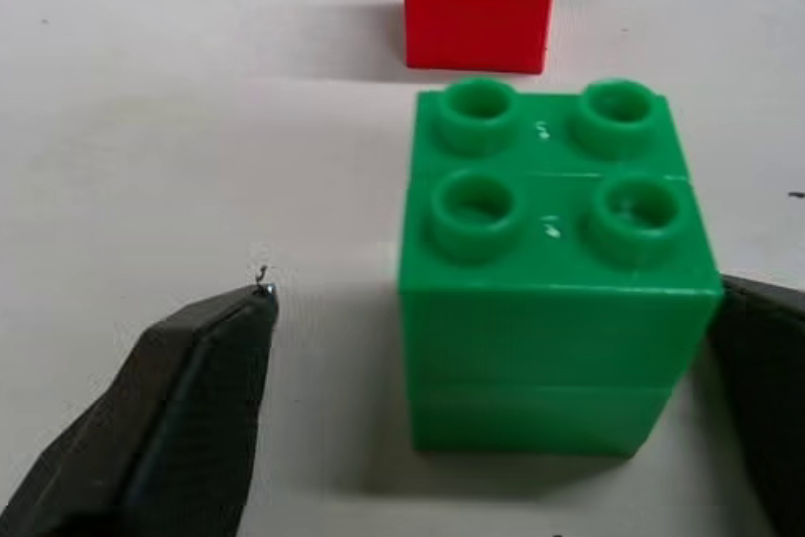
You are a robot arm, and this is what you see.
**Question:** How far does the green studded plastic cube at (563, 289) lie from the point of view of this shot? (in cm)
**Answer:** 6.5 cm or so.

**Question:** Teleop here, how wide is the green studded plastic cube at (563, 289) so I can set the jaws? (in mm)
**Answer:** Looks like 32 mm.

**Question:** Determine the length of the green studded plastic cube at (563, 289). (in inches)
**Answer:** It's about 1.8 in long.

